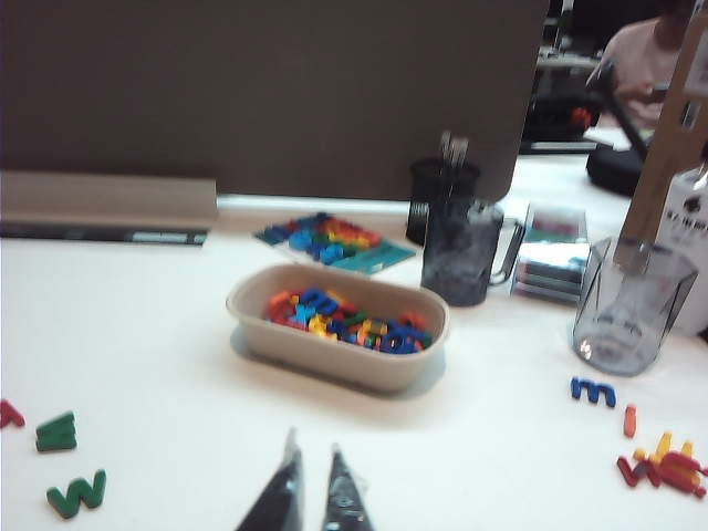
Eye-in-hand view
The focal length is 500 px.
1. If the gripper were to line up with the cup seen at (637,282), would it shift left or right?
Right.
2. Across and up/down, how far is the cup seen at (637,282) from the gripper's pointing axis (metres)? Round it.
0.22 meters to the right and 0.14 meters down.
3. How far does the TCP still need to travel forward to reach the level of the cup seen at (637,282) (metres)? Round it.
0.28 meters.
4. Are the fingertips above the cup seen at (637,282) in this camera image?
No.
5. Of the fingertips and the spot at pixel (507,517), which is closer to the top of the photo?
The fingertips.
